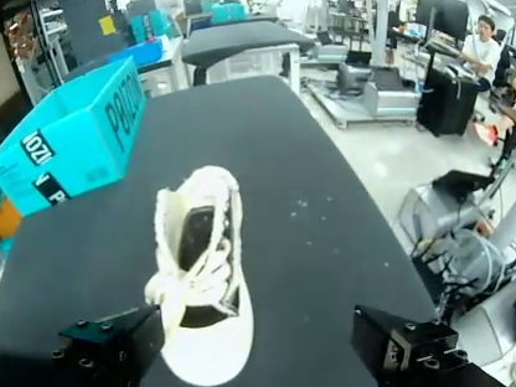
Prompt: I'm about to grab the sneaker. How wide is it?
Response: 8.5 centimeters

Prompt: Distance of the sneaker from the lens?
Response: 21.2 centimeters

